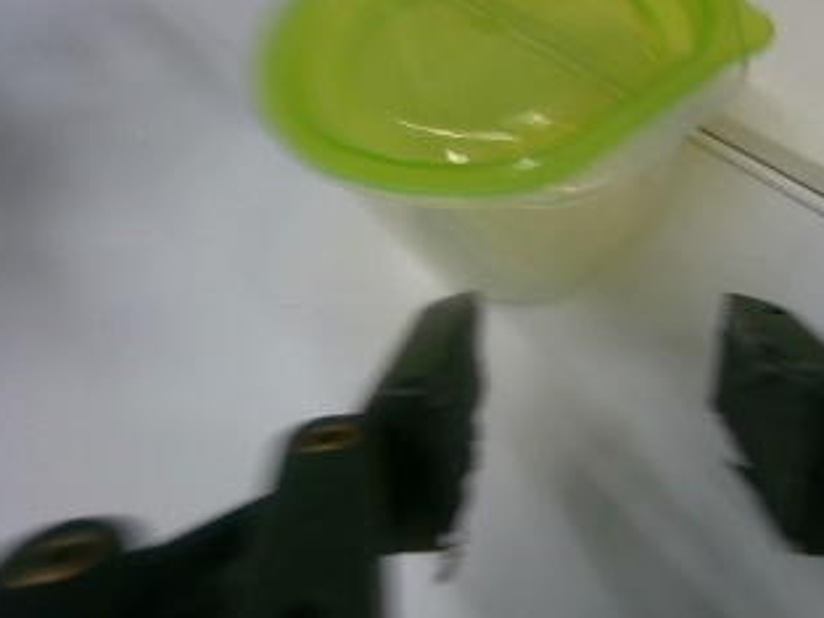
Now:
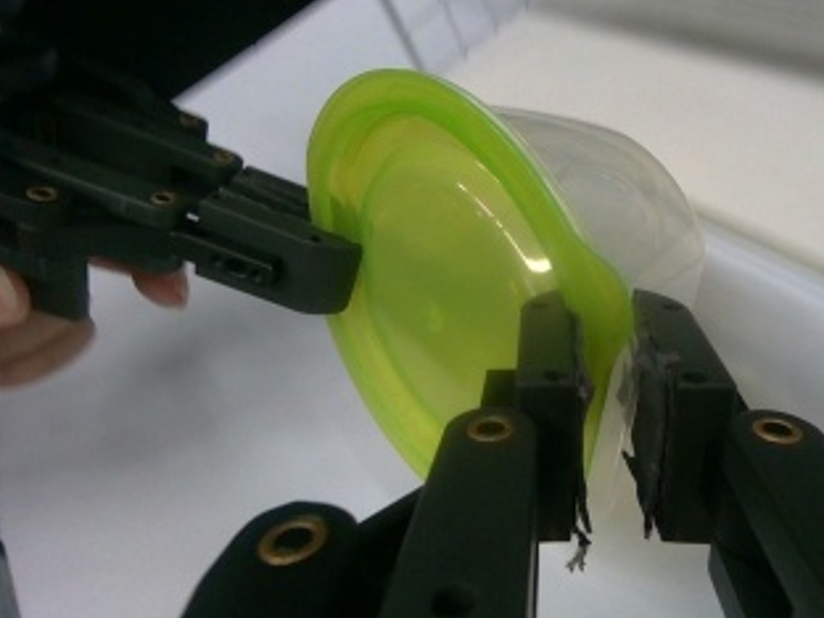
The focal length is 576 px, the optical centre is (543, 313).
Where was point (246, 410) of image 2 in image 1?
[55, 259]
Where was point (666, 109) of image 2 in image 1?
out of view
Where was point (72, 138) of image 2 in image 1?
out of view
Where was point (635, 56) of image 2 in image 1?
out of view
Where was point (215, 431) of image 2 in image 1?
[8, 279]
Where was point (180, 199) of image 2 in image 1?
moved
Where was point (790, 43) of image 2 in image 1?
out of view
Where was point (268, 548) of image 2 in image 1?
on the gripper
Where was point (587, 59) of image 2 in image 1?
out of view
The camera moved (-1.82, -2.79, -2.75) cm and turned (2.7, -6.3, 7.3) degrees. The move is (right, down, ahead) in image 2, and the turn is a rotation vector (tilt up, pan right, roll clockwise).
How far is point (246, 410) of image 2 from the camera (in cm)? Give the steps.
Same point in image 1: (55, 259)
Lens distortion: small
Without the rotation = (55, 259) rotated by (-2.7, 6.3, -7.3) degrees = (154, 343)
Parallax in x = 154 - 246 = -92 px
Pixels from centre = 154 - 543 = -389 px
Depth = (focal length × move right - pixels from centre × move ahead) / parallax = (576 × (-1.82) - (-389) × (-2.75)) / (-92) = (-1048.32 - 1069.75) / (-92) = -2118.07 / (-92) = 23.0 cm
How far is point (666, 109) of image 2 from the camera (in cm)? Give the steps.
Same point in image 1: out of view, so can't triangulate
Depth ≈ 23.3 cm
